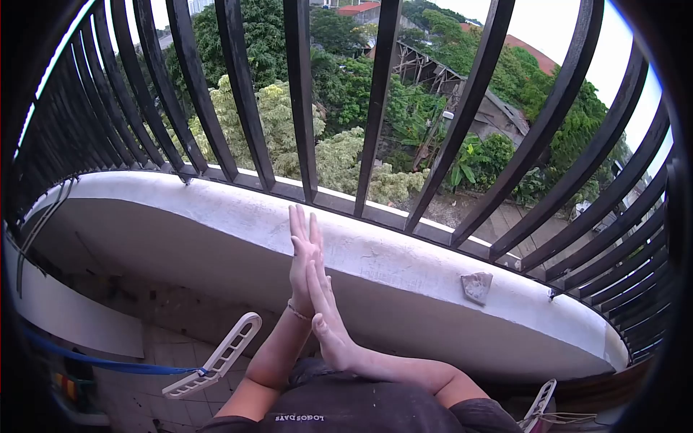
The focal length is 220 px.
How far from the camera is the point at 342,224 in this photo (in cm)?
55.1

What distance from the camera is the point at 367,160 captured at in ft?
1.101

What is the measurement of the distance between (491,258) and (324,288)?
39.3cm

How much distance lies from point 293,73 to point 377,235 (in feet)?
1.325

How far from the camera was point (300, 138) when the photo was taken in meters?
0.339

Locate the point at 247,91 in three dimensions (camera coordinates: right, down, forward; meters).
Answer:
(-0.159, -0.208, 0.302)

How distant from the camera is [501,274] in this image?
1.595ft

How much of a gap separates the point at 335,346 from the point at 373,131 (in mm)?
292

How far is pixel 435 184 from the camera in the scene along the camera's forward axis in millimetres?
323

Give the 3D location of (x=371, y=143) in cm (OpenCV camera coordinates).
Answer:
(4.1, -10.4, 30.8)

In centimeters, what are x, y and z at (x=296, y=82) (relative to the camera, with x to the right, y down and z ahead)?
(-6.3, -18.0, 25.6)

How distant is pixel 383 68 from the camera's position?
206 mm

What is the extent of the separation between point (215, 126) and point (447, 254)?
2.045ft

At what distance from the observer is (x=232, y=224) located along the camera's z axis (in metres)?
0.527

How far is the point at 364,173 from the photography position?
363 millimetres

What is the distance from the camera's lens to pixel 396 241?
1.744 ft

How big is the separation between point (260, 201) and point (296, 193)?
0.138m
